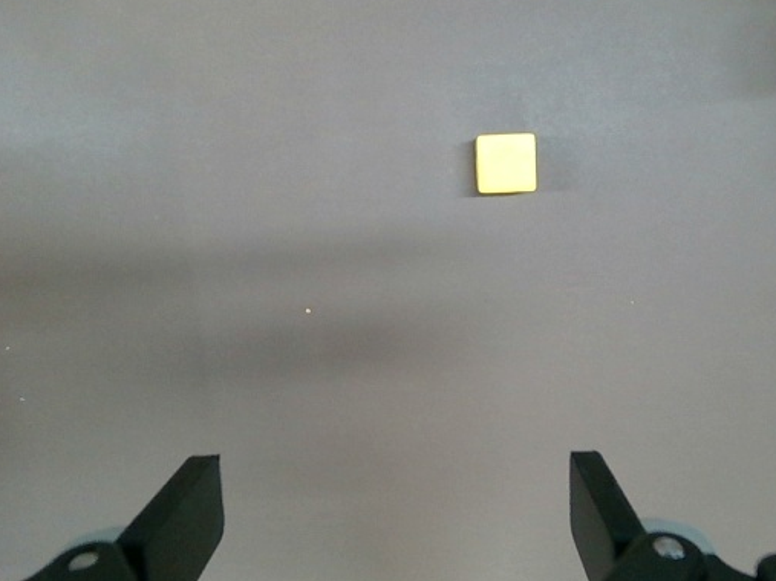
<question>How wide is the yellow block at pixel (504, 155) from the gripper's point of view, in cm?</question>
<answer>5 cm</answer>
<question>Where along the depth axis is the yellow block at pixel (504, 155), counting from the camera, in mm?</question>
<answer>500 mm</answer>
